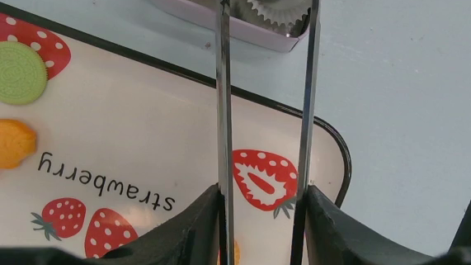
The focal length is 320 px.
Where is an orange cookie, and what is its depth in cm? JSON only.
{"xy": [17, 136], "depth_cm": 22.7}
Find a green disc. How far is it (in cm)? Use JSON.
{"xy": [22, 68], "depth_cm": 22.8}
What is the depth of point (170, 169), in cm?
25.2
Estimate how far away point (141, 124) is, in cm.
24.5
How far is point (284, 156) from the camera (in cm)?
25.4
